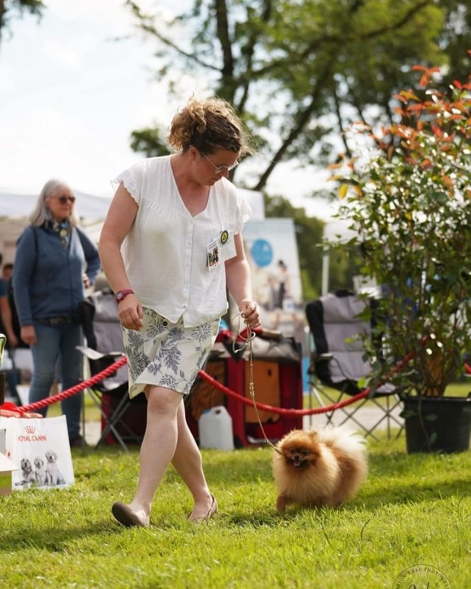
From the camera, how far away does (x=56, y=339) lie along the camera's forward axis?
662 centimetres

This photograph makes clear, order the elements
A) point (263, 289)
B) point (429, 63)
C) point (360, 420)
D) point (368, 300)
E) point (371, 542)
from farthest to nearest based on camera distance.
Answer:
1. point (429, 63)
2. point (263, 289)
3. point (360, 420)
4. point (368, 300)
5. point (371, 542)

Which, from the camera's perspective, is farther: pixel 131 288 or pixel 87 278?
pixel 87 278

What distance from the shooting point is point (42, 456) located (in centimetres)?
491

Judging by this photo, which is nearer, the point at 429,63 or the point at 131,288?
the point at 131,288

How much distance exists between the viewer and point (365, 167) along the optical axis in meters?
6.07

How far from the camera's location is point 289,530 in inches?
139

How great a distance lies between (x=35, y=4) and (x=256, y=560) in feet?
24.6

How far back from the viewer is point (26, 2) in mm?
9039

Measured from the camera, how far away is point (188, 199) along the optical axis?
3756mm

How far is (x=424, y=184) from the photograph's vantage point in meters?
5.73

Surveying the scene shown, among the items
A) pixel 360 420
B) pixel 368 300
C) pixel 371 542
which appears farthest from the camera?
pixel 360 420

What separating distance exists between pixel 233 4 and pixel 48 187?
11680 mm

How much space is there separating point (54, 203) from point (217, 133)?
10.2 feet

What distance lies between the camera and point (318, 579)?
105 inches

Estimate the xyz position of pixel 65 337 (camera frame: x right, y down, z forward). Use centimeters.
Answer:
(-127, 32, 674)

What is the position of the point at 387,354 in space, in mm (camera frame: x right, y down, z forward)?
(1050, 416, 6230)

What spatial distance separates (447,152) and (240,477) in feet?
7.95

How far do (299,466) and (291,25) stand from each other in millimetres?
14200

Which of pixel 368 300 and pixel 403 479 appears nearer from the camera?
pixel 403 479

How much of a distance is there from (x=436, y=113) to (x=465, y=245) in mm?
895

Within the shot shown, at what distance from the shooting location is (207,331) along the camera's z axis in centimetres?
379

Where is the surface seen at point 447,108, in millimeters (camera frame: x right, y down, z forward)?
(1332, -1167, 5672)
